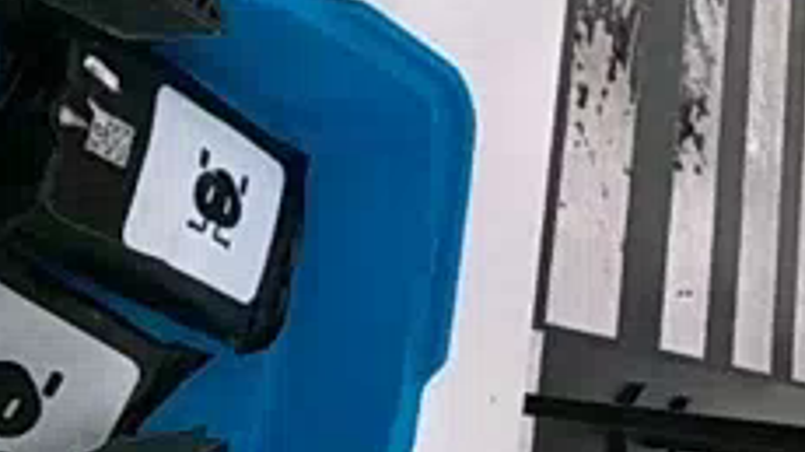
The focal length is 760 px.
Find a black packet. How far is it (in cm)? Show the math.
Position in the image: (117, 173)
Opposite edges: (92, 279), (159, 61)
Span in pixels = √((159 - 92)² + (279 - 61)²) = 228 px
True span ≈ 7.1 cm
Distance = focal length · true span / span in pixels = 760 · 7.1 / 228 = 23.7 cm
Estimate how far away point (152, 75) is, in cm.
23.8
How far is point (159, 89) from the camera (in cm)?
24.0
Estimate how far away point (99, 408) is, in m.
0.23
